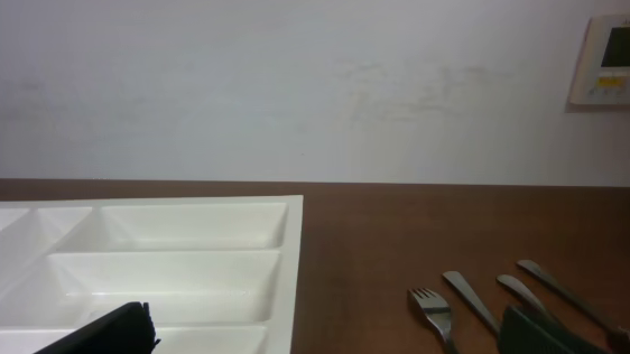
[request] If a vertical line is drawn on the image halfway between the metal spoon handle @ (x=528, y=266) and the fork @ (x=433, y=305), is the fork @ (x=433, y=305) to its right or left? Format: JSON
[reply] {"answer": "left"}
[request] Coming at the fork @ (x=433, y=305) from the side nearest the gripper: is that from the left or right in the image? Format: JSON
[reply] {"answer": "left"}
